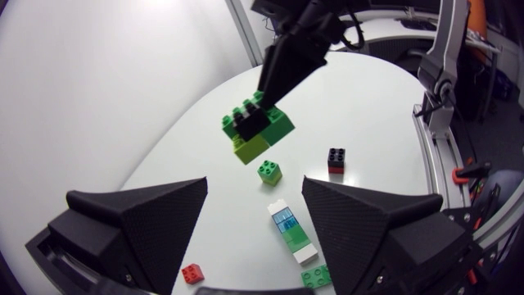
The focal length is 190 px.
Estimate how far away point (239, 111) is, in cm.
19.9
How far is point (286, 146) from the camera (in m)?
0.436
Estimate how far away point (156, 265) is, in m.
0.051
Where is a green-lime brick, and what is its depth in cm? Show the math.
Pixel: (248, 150)
Endpoints: (236, 153), (260, 135)
Size in pixels = sqrt((260 - 236)^2 + (153 - 135)^2) = 30 px
Physical size ≈ 3.0 cm
Distance from the camera = focal length * physical size / size in pixels = 190 * 3.0 / 30 = 19.0 cm
